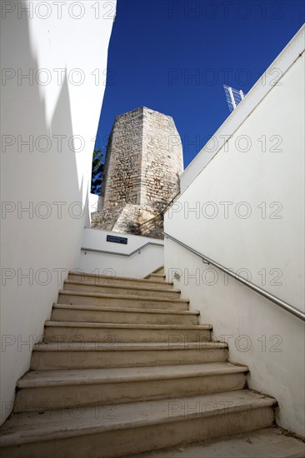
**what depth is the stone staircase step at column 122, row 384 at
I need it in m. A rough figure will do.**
Its depth is about 1.89 m.

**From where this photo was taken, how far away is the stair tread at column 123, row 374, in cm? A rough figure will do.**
Roughly 195 cm from the viewpoint.

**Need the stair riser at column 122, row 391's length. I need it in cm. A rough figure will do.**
It's 161 cm long.

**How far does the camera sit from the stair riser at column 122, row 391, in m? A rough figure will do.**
Approximately 1.88 m.

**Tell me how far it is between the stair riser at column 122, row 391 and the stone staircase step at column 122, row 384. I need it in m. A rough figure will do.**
Roughly 0.05 m.

